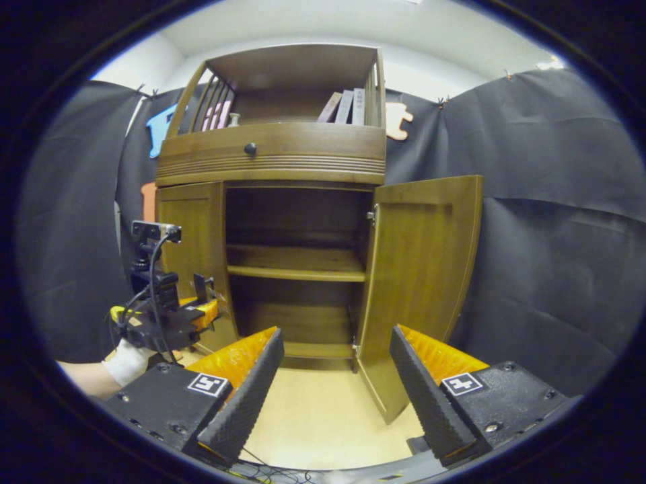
Query: In this picture, how far from the camera is the spot at 387,251?
A: 0.382 m
B: 0.140 m
C: 0.631 m
D: 0.231 m
Result: A
Query: Find the depth of the spot at 180,288.
A: 0.465 m
B: 2.076 m
C: 0.982 m
D: 4.386 m
Result: A
Query: How far into the scene is the spot at 367,395, counting from the camera?
A: 0.440 m
B: 0.802 m
Result: A
Query: In this picture, how far from the camera is the spot at 295,120?
A: 0.717 m
B: 1.329 m
C: 0.387 m
Result: A
Query: please estimate depth for the spot at 451,370
A: 0.175 m
B: 0.073 m
C: 0.113 m
D: 0.047 m
Result: B
Query: How far does the spot at 313,118 lie from the point of view of this shot?
A: 0.506 m
B: 0.719 m
Result: B
